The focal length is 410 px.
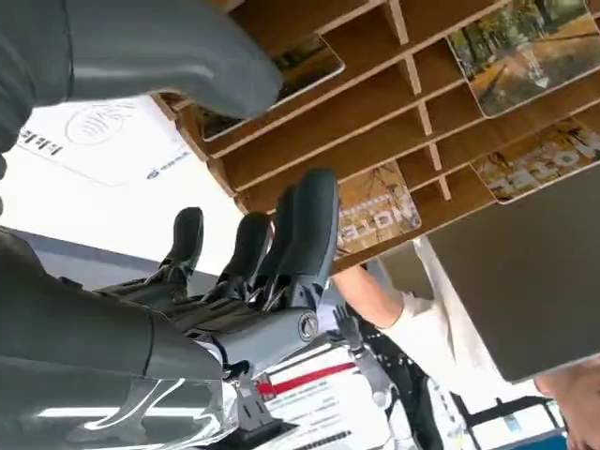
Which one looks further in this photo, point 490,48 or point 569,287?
point 569,287

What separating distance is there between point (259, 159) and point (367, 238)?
7.4cm

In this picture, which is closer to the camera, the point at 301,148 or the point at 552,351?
the point at 301,148

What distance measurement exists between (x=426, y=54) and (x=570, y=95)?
0.259 ft

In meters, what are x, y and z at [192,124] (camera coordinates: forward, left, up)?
(0.179, 0.048, 0.045)

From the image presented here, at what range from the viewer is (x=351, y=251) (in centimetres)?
22.7

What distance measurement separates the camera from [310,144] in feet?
0.636

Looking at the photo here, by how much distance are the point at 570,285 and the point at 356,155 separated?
0.190 metres

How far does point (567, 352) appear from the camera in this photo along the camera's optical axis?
26.6 cm

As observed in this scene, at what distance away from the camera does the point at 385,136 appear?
0.208 meters

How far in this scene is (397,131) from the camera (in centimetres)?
20.7

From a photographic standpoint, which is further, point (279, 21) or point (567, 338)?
point (567, 338)

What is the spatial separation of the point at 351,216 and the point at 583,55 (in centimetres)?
12.3

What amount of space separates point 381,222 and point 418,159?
0.133ft

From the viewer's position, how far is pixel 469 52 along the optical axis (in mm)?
179

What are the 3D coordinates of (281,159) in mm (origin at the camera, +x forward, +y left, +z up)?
(196, 9, 31)

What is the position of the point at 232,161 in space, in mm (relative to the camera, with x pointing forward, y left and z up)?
(203, 34, 32)

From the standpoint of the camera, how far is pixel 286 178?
0.707 feet

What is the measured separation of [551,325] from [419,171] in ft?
0.498

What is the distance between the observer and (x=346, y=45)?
176mm

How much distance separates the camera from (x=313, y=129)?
0.196 meters
